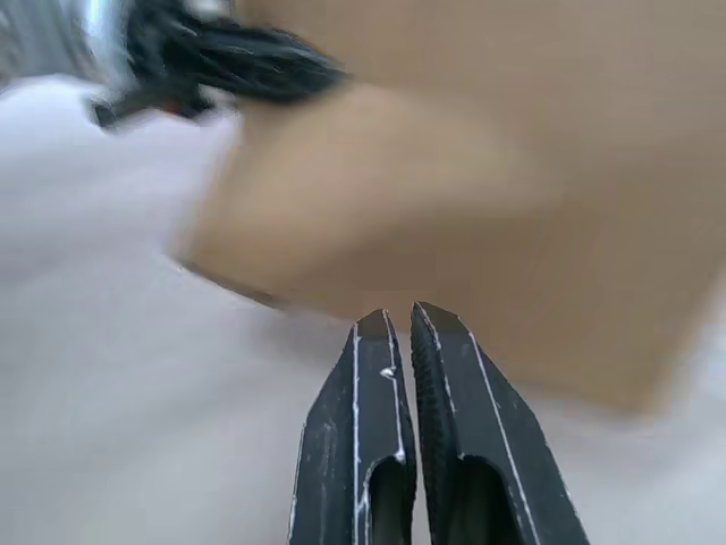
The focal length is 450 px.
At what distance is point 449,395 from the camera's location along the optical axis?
0.213ft

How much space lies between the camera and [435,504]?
63 mm

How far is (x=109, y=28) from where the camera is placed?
186 millimetres

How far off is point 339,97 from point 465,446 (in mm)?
133

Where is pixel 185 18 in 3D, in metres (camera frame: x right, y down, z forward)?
(-0.069, -0.102, 0.178)

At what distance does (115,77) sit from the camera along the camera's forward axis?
19.2cm

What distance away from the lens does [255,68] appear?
0.166 meters

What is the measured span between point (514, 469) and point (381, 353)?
0.026m

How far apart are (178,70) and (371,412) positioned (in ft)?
0.586

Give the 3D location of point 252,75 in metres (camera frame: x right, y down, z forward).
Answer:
(-0.040, -0.074, 0.168)

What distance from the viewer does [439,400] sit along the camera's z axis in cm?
6.6

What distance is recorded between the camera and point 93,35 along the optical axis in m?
0.188

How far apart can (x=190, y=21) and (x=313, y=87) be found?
64mm

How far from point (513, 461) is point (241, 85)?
0.164 m

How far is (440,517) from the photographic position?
0.063m

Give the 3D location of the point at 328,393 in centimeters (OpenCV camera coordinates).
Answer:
(-0.4, 1.8, 6.9)

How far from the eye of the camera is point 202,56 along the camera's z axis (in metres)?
0.181
